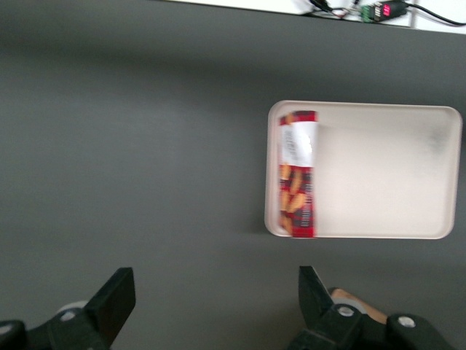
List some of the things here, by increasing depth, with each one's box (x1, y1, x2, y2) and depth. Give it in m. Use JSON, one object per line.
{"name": "red snack packet", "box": [279, 111, 318, 238], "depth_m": 0.454}
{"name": "white plastic tray", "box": [265, 101, 462, 239], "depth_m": 0.565}

